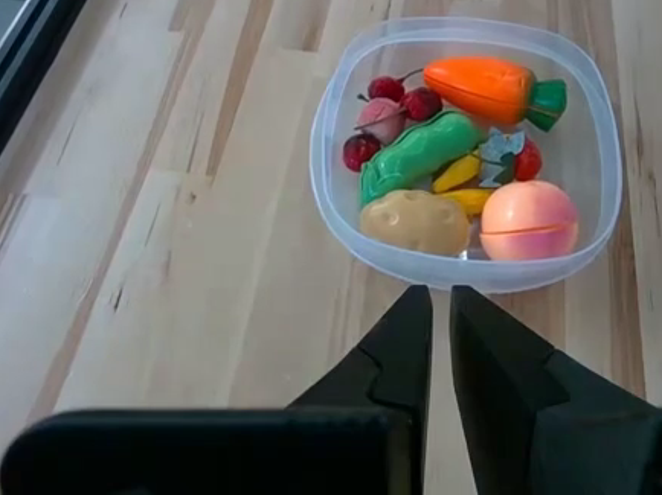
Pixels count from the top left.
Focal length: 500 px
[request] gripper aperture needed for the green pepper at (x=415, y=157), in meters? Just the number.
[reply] 0.031
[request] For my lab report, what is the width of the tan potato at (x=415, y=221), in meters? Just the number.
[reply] 0.034
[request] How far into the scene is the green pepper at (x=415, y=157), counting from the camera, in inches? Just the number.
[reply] 11.4
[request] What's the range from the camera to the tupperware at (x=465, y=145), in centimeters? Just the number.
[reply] 29.9
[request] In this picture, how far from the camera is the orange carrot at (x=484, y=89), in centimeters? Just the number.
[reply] 30.5
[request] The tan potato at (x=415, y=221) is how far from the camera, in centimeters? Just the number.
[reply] 27.2
